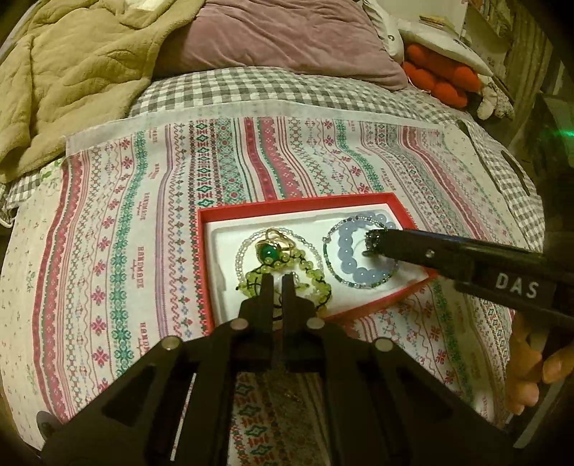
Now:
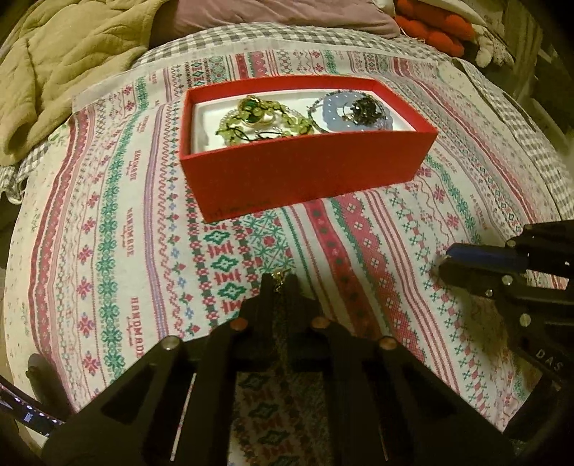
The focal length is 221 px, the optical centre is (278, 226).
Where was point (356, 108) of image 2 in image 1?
[369, 241]
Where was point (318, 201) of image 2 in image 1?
hidden
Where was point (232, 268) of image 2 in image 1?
[247, 393]
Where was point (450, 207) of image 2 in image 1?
[435, 320]
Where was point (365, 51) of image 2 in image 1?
[377, 120]
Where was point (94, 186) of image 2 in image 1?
[96, 276]
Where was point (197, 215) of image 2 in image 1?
hidden
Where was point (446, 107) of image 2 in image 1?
[449, 188]
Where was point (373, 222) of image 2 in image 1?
hidden
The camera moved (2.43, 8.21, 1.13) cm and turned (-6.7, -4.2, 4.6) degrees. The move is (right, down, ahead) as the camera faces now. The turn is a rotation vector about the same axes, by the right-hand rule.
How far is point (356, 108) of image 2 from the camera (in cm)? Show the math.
In image 1: (369, 241)
Lens distortion: too large to triangulate
Depth by eye ≈ 15.4 cm
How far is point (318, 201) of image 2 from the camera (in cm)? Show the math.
In image 1: hidden, so can't triangulate
Depth by eye ≈ 15.2 cm
